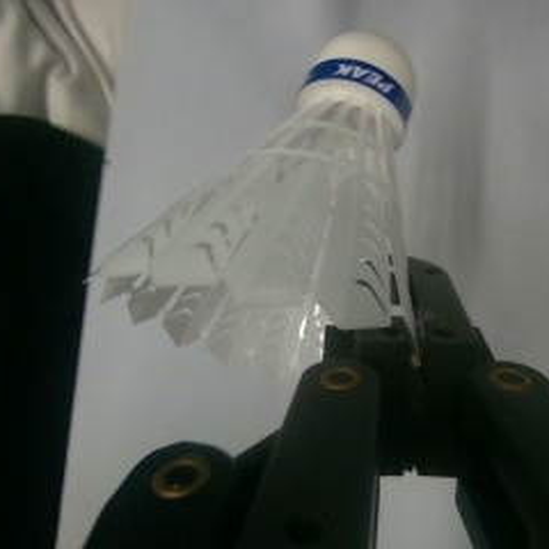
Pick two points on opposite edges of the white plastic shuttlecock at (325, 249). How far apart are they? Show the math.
Real span: about 3.5 cm
Endpoints: (240, 161), (390, 315)
Span in the image = sqrt((390 - 240)^2 + (315 - 161)^2) = 215 px
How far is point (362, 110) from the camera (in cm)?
8.2
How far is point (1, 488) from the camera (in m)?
0.21
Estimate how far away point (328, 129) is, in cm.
7.9
